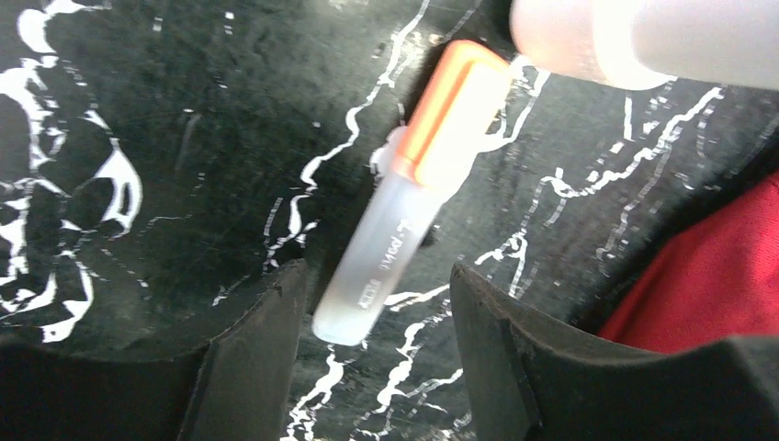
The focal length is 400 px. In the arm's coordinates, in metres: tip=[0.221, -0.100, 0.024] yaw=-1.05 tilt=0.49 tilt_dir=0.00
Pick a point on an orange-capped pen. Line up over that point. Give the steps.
Orange-capped pen: at (413, 203)
Where the gripper would land: (376, 271)
Error right in the picture ≈ 0.013 m
Error up in the picture ≈ 0.027 m
Picture right, in the arm's axes = (cos(yaw), sin(yaw)) = (cos(-1.05), sin(-1.05)) = (0.498, -0.867)
Picture up, in the arm's axes = (-sin(yaw), cos(yaw)) = (0.867, 0.498)
Move = error right × picture right + error up × picture up = 0.013 × (0.498, -0.867) + 0.027 × (0.867, 0.498) = (0.030, 0.002) m
Target = tip + move = (0.221, -0.100) + (0.030, 0.002) = (0.251, -0.098) m
Length of the move = √(0.030² + 0.002²) = 0.030 m
Lined up to begin with (within 0.02 m)? 0.030 ≥ 0.02, so no
